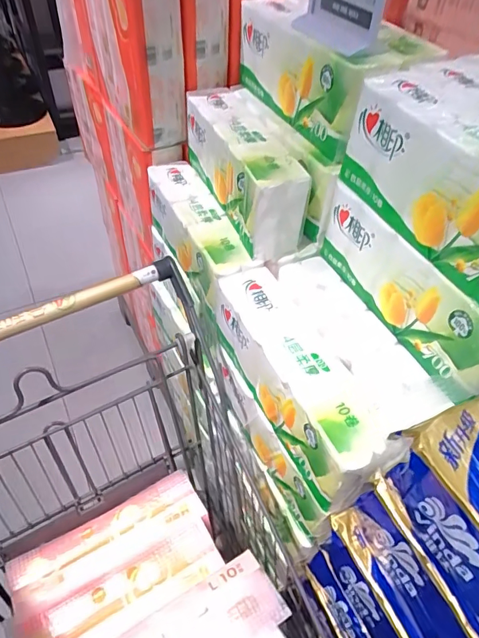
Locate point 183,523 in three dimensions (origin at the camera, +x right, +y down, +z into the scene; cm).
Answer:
(-8.5, 31.1, 68.6)

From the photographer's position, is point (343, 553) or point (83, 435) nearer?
point (343, 553)

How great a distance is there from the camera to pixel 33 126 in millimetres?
2435

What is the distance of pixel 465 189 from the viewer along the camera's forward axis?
0.470 metres

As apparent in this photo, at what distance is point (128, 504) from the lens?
71.0 centimetres

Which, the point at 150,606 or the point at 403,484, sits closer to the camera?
the point at 403,484

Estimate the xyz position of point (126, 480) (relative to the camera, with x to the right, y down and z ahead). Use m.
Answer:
(-0.181, 0.259, 0.724)

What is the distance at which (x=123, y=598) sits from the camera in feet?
2.014

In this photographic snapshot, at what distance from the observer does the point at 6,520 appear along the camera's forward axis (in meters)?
0.644

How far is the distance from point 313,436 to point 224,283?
0.890ft

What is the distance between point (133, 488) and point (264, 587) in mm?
266

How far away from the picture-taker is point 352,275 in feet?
2.305

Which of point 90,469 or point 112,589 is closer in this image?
point 112,589

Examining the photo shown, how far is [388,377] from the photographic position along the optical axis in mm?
601

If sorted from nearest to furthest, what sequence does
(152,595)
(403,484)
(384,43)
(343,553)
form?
(403,484) → (343,553) → (152,595) → (384,43)

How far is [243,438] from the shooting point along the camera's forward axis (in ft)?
2.779

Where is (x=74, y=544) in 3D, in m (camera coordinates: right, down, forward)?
(-0.243, 0.332, 0.666)

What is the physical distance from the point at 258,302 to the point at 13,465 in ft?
1.343

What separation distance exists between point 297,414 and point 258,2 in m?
0.709

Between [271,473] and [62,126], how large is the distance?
2.508 meters

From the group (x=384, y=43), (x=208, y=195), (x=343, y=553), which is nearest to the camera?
(x=343, y=553)

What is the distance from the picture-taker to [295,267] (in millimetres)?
752

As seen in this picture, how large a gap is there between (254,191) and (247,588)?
53.8 centimetres
